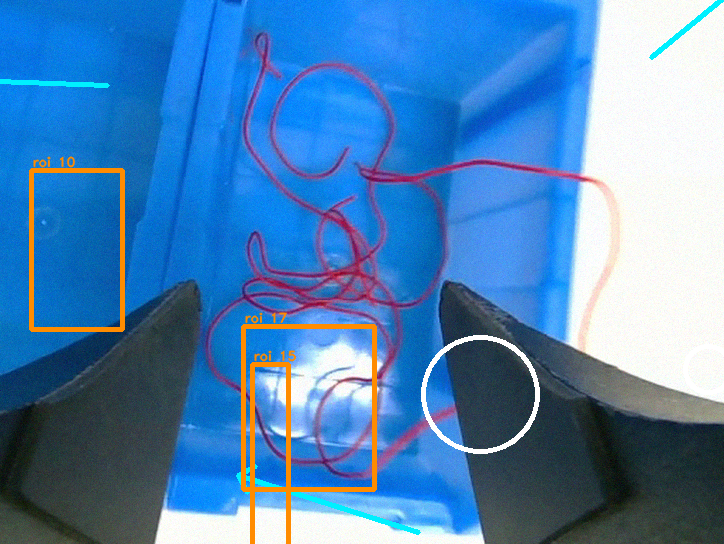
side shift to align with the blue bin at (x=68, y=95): left: 5.3 in
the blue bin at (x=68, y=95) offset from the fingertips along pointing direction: 6.2 in
